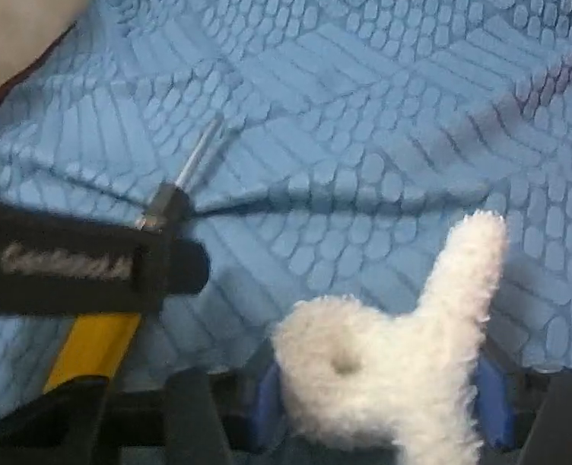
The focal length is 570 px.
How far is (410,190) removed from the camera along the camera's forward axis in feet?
0.80

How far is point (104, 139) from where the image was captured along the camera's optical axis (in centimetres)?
30.0

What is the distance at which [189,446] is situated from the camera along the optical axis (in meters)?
0.07

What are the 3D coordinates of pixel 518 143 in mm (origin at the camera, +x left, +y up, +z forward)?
(-110, 43, 249)

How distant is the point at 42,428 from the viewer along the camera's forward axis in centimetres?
8.0

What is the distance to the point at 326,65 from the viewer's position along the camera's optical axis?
29.5cm

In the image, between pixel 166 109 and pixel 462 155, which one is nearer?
pixel 462 155

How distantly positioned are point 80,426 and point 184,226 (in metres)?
0.18

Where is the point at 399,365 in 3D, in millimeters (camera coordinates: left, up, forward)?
(-24, -29, 118)

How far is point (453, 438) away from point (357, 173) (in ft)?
0.53

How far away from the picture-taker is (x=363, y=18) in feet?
0.98

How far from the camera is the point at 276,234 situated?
0.24 metres

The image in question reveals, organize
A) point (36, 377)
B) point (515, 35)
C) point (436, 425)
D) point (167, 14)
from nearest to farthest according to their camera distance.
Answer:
point (436, 425), point (36, 377), point (515, 35), point (167, 14)

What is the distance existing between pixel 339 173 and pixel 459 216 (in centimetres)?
5.8

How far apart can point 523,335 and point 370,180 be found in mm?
98

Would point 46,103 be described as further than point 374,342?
Yes

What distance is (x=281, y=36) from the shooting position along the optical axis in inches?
12.12

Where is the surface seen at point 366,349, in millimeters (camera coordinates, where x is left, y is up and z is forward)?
(-18, -27, 124)

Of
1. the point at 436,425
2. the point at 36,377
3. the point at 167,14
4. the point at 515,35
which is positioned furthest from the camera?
the point at 167,14

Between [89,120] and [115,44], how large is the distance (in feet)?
0.20

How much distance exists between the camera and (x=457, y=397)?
0.362ft

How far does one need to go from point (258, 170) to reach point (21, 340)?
13.6cm

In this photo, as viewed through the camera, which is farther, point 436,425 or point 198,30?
point 198,30
